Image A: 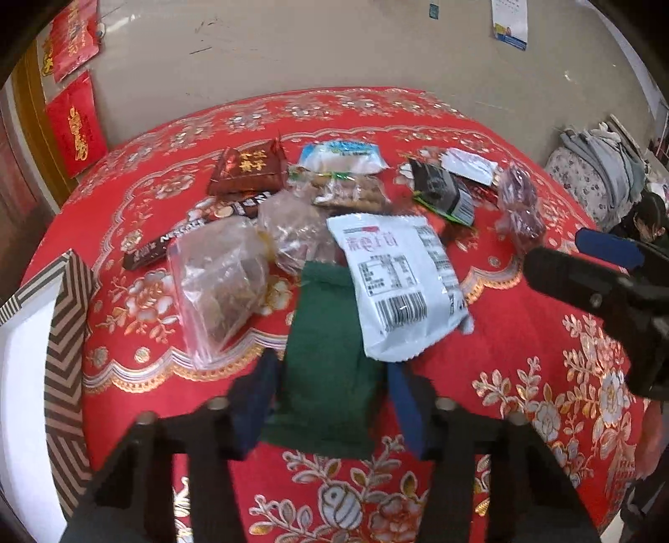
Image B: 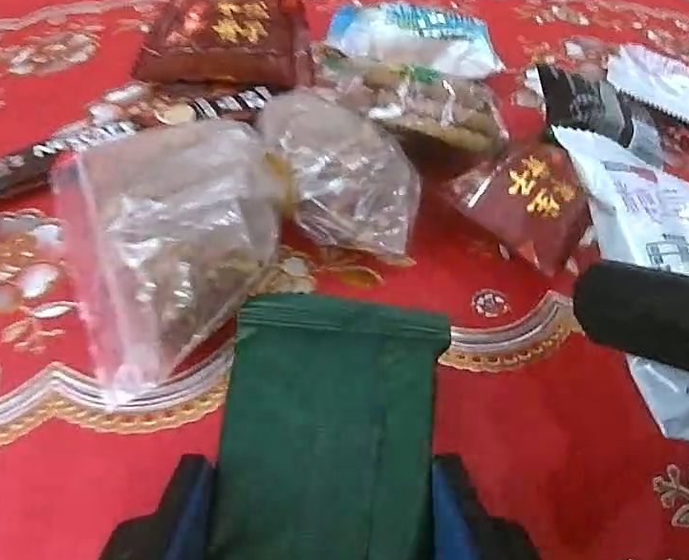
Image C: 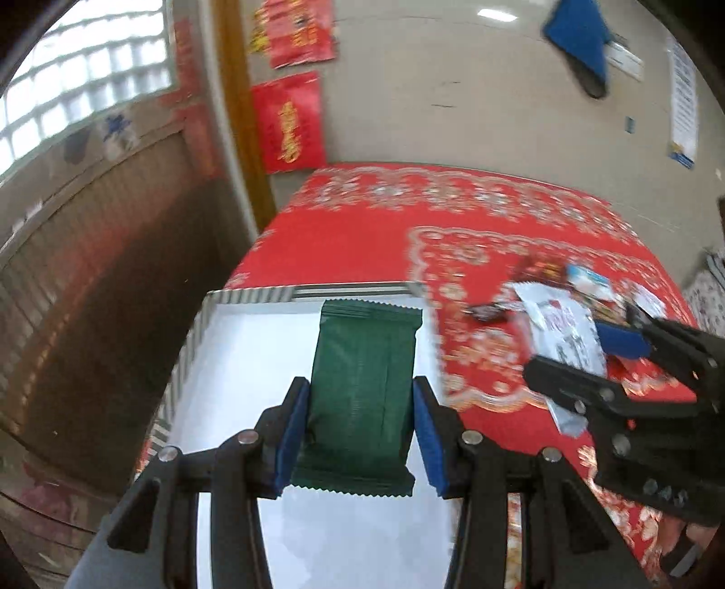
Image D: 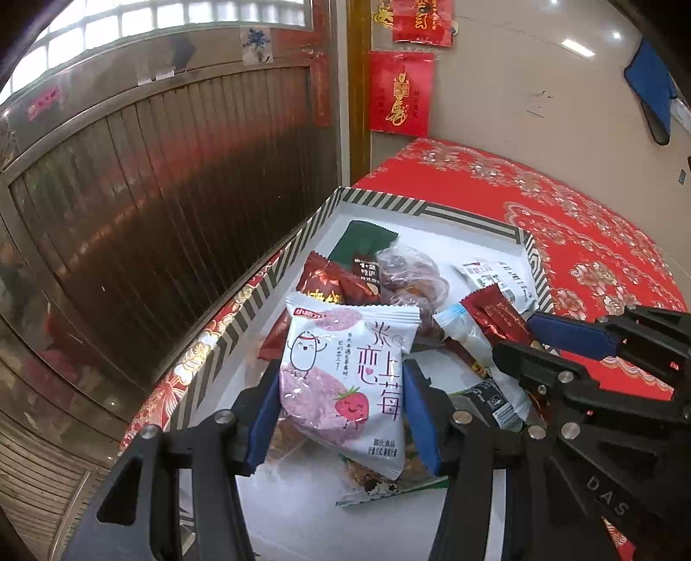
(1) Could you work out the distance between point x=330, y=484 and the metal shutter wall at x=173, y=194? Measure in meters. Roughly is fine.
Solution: Approx. 0.40 m.
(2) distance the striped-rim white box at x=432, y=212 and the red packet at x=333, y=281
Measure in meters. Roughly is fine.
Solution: Approx. 0.17 m.
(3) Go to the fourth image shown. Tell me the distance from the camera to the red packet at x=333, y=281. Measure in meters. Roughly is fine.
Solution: Approx. 0.15 m.
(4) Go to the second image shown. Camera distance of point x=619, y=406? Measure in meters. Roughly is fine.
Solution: Approx. 0.16 m.
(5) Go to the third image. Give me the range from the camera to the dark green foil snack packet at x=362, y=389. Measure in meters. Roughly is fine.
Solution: Approx. 0.11 m.
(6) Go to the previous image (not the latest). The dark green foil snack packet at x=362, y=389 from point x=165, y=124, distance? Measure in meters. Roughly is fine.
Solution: Approx. 0.57 m.
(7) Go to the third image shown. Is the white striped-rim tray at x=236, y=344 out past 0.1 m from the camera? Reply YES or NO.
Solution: YES.
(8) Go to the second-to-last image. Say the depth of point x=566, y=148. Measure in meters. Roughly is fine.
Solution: Approx. 0.47 m.
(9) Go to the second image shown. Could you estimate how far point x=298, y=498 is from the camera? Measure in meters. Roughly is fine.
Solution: Approx. 0.11 m.
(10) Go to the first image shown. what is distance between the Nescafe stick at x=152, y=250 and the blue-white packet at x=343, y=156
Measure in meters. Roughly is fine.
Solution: Approx. 0.18 m.
